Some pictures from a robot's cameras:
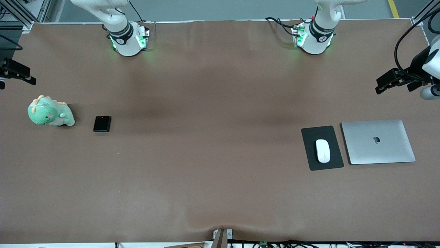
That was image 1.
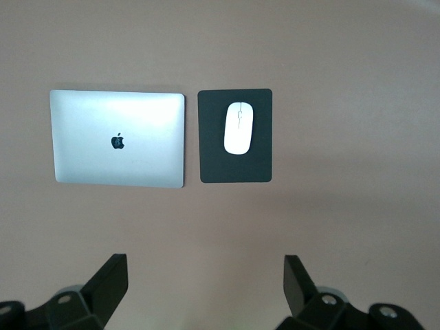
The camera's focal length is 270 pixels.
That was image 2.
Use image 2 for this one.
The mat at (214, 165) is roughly 0.16 m across.
